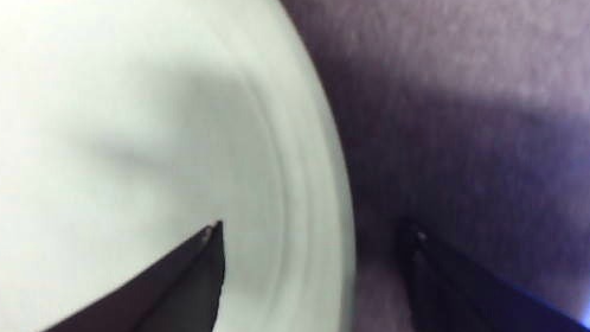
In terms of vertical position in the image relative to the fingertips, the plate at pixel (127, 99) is further up.
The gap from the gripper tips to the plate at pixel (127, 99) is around 7 centimeters.
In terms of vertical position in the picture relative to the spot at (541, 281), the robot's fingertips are further up.
